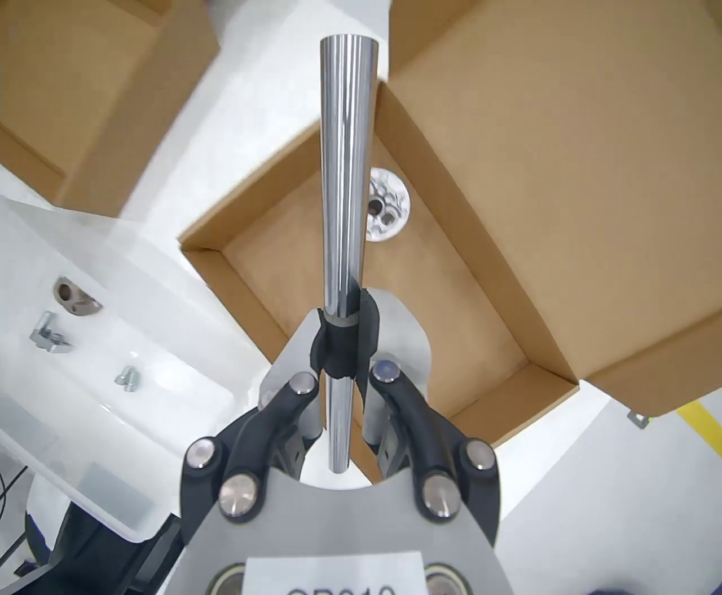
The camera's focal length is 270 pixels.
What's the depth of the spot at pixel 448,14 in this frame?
It's about 16.3 cm away.
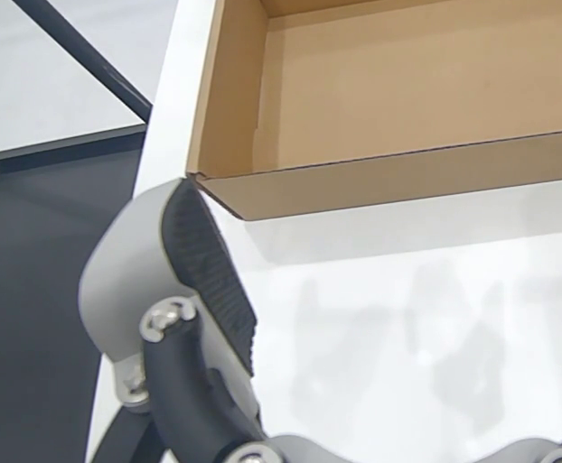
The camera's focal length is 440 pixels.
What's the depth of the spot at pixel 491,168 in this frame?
It's about 23.8 cm away.
